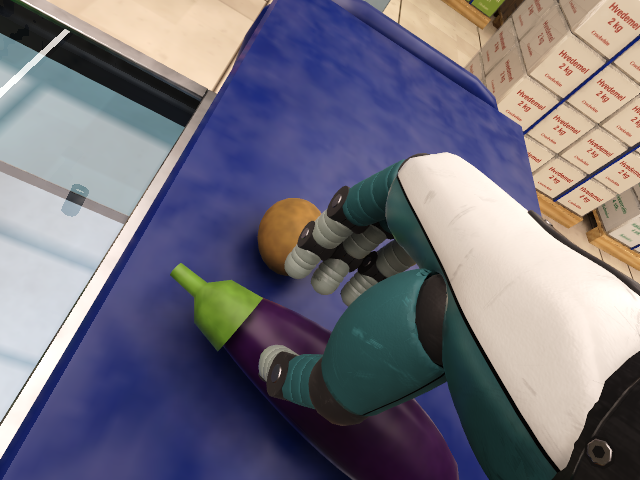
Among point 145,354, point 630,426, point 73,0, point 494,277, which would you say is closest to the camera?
point 630,426

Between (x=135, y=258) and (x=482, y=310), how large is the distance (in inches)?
9.87

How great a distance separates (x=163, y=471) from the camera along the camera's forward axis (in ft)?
0.74

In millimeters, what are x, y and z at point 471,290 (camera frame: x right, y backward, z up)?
(31, -86, -10)

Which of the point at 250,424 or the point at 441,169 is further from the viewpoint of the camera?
the point at 250,424

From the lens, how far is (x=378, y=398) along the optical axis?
4.31 inches

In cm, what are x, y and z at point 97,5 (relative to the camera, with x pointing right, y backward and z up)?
(-105.7, -200.0, 111.4)

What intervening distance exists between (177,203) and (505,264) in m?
0.28

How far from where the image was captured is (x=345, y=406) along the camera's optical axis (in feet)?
0.39

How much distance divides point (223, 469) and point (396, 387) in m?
0.18

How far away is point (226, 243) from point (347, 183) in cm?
15.5

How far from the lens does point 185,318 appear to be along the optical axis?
27.5 cm

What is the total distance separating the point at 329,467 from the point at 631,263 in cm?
391.2

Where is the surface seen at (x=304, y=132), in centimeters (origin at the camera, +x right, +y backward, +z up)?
(-1.6, -43.1, 11.0)

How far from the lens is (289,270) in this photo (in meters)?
0.20

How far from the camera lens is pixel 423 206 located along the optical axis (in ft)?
0.38

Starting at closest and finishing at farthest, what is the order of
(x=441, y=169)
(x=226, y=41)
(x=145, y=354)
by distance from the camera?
(x=441, y=169) < (x=145, y=354) < (x=226, y=41)

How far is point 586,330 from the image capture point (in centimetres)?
6.9

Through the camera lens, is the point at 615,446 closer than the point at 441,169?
Yes

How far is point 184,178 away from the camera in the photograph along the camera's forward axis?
1.086ft

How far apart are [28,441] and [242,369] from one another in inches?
4.32

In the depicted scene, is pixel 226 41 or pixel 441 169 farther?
pixel 226 41

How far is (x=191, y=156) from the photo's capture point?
0.34 m
